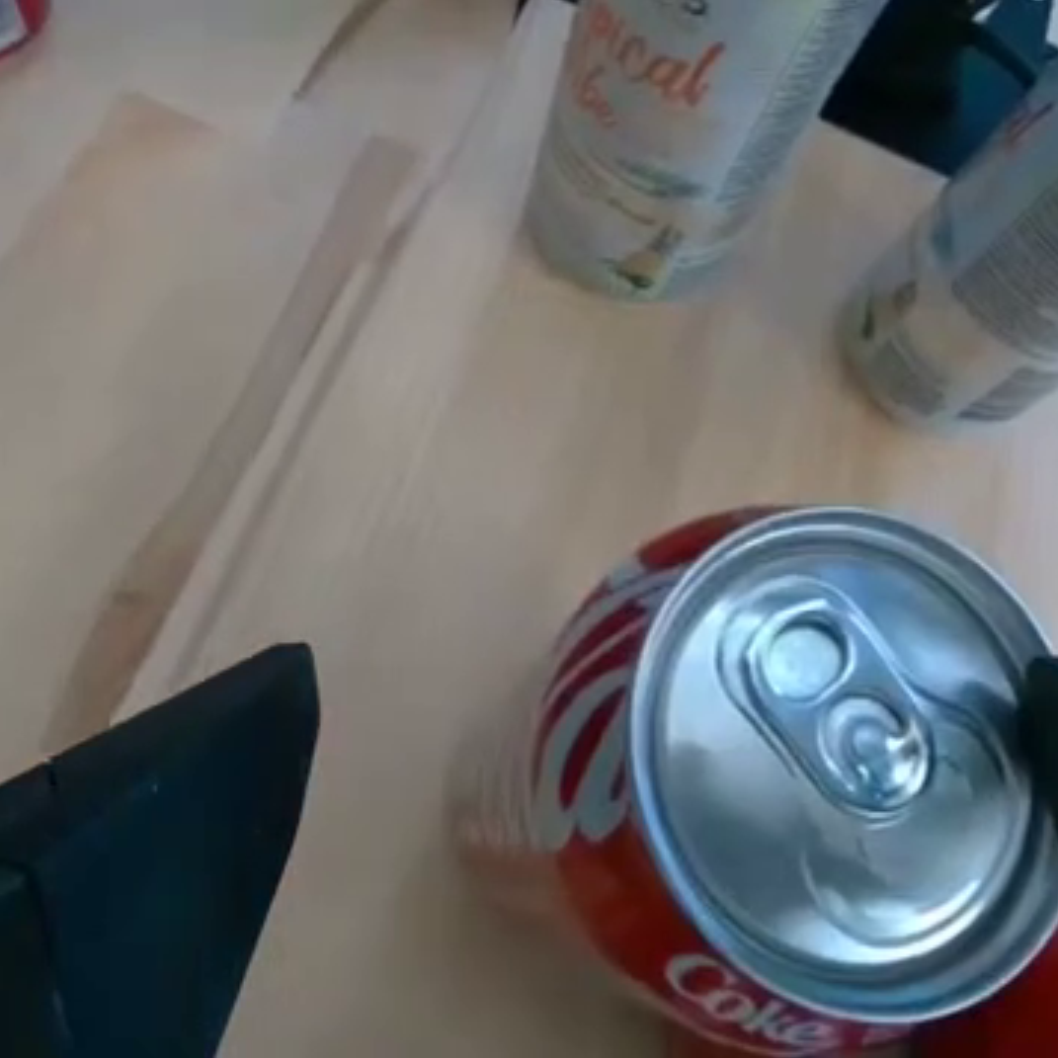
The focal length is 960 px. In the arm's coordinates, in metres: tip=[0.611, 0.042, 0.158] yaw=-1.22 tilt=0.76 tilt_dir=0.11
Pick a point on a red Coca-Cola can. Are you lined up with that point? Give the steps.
Red Coca-Cola can: at (751, 810)
Spot straight below the gripper: (690, 687)
Gap right in the picture ~ 0.006 m
Gap up in the picture ~ -0.014 m
Picture right, in the arm's axes = (cos(yaw), sin(yaw)) = (cos(-1.22), sin(-1.22)) = (0.344, -0.939)
Picture up, in the arm's axes = (-sin(yaw), cos(yaw)) = (0.939, 0.344)
Move = gap right * picture right + gap up * picture up = 0.006 * (0.344, -0.939) + (-0.014) * (0.939, 0.344) = (-0.011, -0.010) m
Goal = tip + move = (0.611, 0.042) + (-0.011, -0.010) = (0.600, 0.032) m
Distance to move = sqrt((-0.011)**2 + (-0.010)**2) = 0.015 m
Lined up (within 0.02 m)? 0.015 < 0.02, so yes
